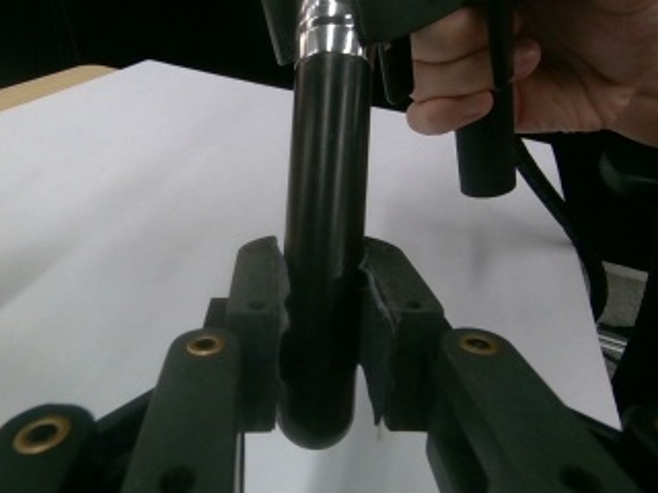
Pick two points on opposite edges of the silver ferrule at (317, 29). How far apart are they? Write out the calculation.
Physical size ≈ 1.1 cm
Edge pixels: (297, 31), (354, 27)
Size in pixels = sqrt((354 - 297)^2 + (31 - 27)^2) = 57 px
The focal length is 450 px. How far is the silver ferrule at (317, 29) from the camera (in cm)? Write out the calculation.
Depth = focal length * physical size / size in pixels = 450 * 1.1 / 57 = 8.7 cm
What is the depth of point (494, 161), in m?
0.20
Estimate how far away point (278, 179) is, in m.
0.35
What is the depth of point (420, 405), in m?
0.08
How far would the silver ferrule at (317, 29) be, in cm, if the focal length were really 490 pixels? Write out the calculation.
Depth = focal length * physical size / size in pixels = 490 * 1.1 / 57 = 9.5 cm
